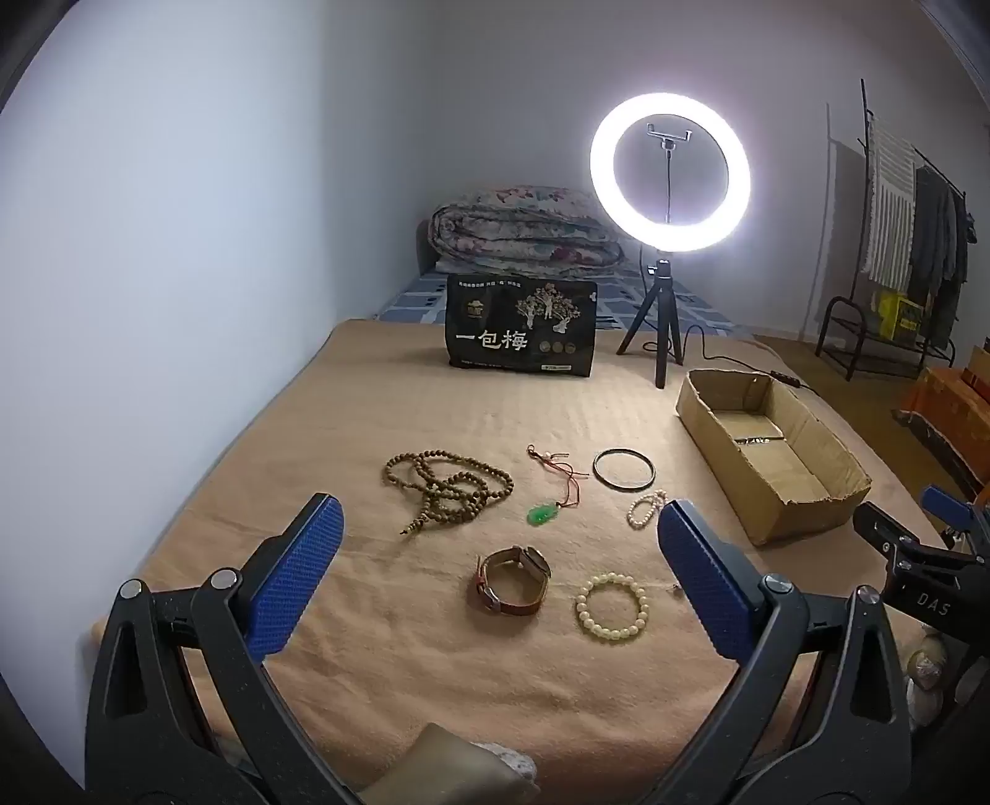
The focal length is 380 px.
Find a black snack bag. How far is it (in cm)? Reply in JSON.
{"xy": [503, 322], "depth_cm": 58.7}
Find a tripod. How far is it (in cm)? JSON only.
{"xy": [661, 291], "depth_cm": 56.7}
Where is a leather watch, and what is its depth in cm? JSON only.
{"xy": [531, 560], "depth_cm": 28.1}
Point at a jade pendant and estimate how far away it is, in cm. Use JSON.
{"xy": [544, 513], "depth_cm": 34.5}
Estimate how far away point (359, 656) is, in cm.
21.1
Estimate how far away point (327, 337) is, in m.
0.696
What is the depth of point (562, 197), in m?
1.193
